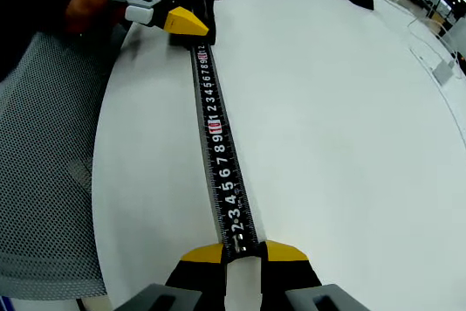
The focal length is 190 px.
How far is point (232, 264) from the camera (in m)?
0.12
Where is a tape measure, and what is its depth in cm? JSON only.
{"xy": [226, 186], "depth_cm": 12.3}
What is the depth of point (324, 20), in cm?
23.4
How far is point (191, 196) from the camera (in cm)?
13.6
